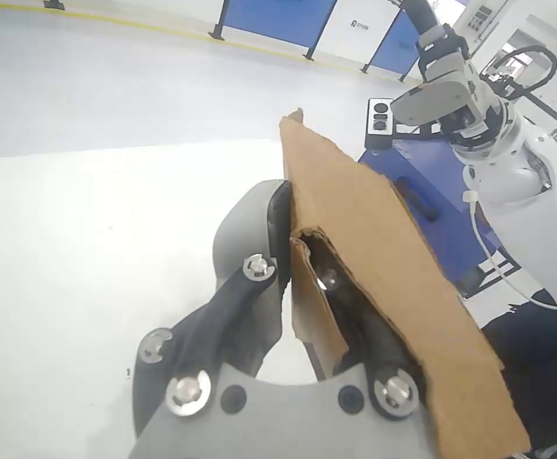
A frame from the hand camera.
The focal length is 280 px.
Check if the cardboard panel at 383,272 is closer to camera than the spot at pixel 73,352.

Yes

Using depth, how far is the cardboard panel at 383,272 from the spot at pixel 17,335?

Approximately 410 mm

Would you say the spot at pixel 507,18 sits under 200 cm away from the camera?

No

